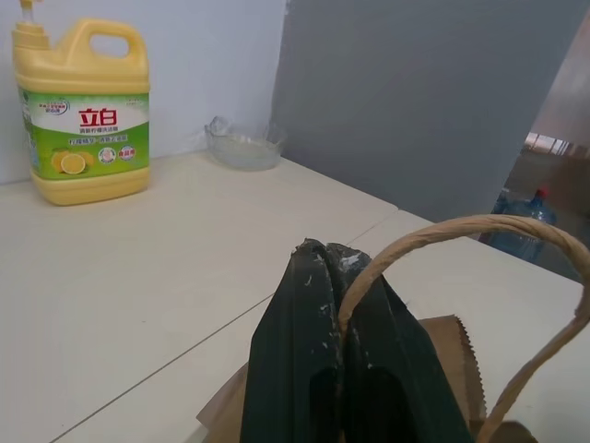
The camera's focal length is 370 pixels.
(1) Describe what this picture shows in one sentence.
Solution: A dark gripper holds a brown paper bag with a twisted handle over a white tabletop, with a yellow jug of detergent and a clear glass bowl further back.
(2) Find the distance between the spot at pixel column 300, row 265 and the camera.
Solution: ~0.080 meters.
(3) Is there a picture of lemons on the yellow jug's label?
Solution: Yes, there is.
(4) how far away is the spot at pixel column 102, row 411 from the camera in this shot
Solution: ~0.246 meters.
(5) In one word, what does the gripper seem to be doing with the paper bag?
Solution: Grasping
